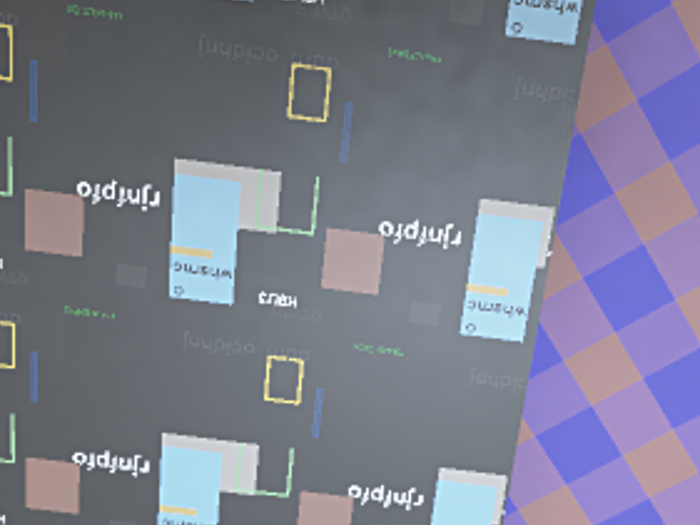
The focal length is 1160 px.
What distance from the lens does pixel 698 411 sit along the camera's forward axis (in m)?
0.268

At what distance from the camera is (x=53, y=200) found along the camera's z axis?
0.251 meters

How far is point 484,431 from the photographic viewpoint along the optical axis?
25.9cm

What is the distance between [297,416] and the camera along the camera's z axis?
0.262 meters

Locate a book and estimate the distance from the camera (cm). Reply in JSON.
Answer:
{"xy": [160, 162], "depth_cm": 24.6}

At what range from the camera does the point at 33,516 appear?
27.5 centimetres
